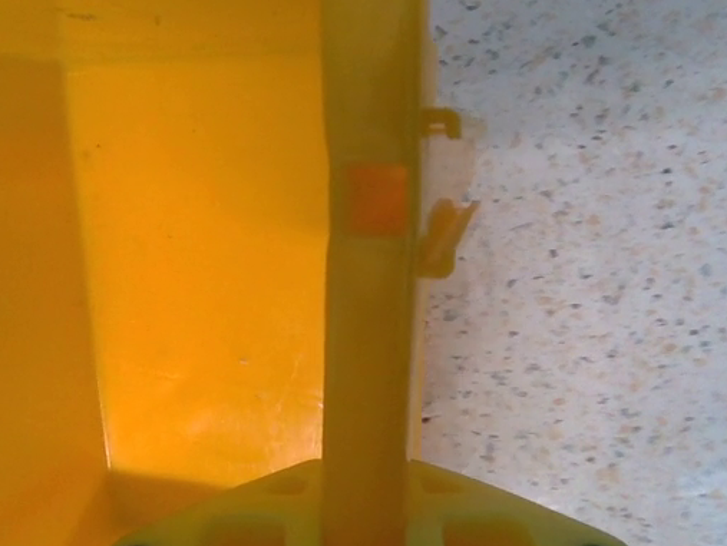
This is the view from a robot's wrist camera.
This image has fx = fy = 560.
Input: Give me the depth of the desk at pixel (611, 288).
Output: 17 cm
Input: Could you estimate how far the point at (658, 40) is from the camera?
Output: 16 cm
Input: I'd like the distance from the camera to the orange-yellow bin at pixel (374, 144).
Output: 6 cm
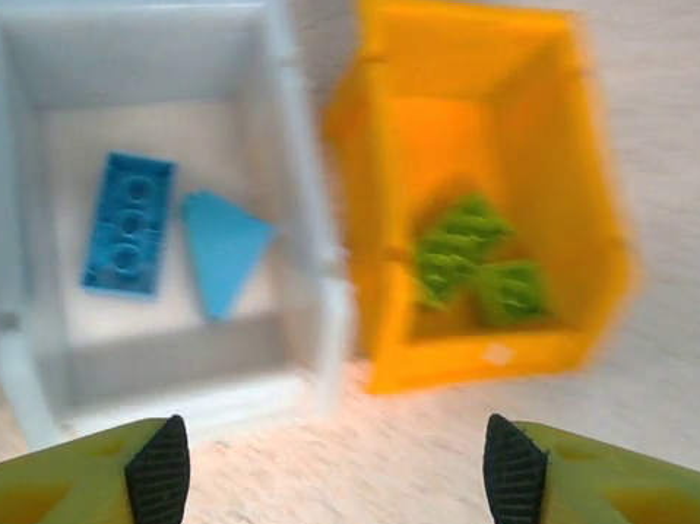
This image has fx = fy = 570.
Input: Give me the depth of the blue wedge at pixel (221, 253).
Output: 25 cm
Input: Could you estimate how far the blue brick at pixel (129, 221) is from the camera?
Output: 25 cm
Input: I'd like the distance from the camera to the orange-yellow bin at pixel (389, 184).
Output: 23 cm
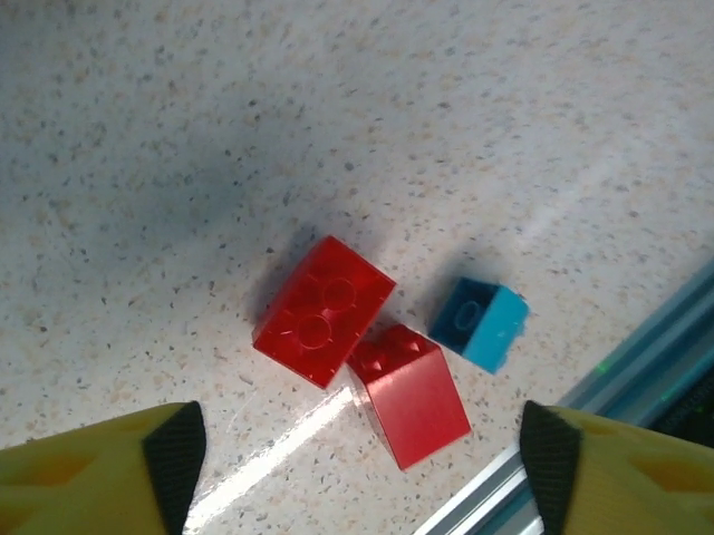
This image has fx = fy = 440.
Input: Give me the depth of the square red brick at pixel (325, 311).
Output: 16 cm
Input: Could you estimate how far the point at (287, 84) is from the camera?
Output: 17 cm
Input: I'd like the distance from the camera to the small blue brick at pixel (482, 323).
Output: 16 cm
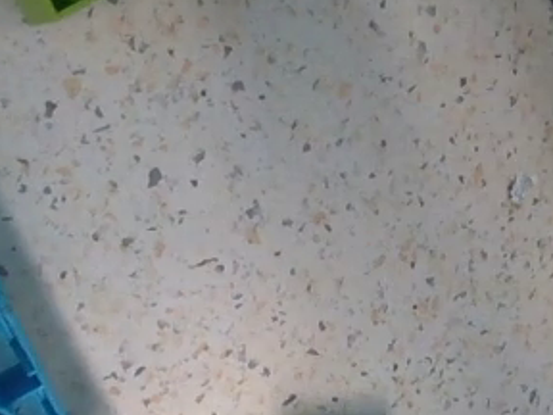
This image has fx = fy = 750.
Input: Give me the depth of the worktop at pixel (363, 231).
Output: 20 cm
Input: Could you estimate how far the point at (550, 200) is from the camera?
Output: 24 cm
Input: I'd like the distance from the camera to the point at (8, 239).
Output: 15 cm
